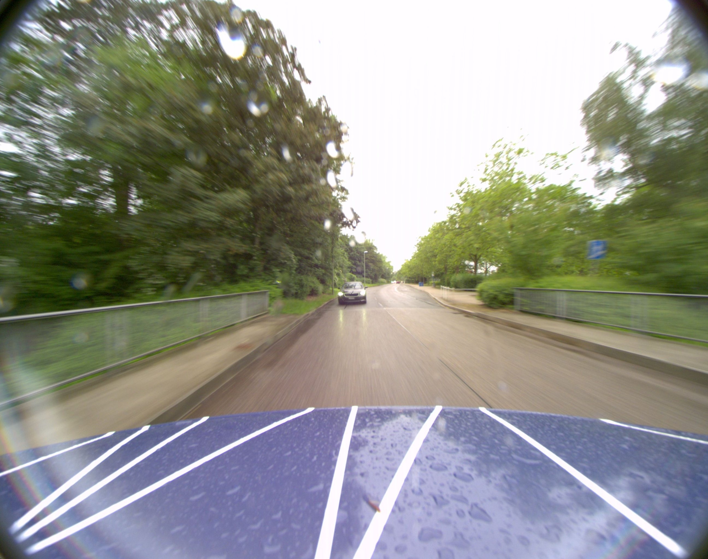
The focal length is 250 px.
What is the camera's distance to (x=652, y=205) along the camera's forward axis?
12445mm

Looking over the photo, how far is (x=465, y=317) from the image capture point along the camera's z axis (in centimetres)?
1147

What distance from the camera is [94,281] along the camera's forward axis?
1397 cm

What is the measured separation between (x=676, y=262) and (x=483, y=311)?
6.25 meters

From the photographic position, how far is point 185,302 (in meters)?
9.55

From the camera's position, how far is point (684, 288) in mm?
7382

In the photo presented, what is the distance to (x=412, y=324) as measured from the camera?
10.1m

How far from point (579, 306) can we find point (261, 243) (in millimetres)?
12318

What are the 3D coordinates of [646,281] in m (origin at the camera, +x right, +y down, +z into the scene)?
(9.85, -0.04, 8.41)

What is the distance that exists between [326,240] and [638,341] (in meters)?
20.6

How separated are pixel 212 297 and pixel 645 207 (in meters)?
21.1

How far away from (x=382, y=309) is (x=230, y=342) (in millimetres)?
10709

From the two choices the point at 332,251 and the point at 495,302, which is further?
the point at 332,251

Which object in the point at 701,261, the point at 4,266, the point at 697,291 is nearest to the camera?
the point at 697,291

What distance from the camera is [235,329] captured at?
28.0 feet

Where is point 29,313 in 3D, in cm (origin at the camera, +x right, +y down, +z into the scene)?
(-1340, 129, 1023)

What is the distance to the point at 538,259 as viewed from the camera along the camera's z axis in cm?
1006

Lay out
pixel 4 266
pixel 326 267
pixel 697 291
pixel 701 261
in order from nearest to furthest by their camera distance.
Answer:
pixel 697 291 < pixel 701 261 < pixel 4 266 < pixel 326 267

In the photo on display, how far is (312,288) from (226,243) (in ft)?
31.0

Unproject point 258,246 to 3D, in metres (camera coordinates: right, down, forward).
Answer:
(-4.67, -1.74, 11.99)

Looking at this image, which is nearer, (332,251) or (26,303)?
(26,303)

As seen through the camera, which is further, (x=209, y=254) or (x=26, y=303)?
(x=26, y=303)

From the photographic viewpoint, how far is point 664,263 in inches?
325
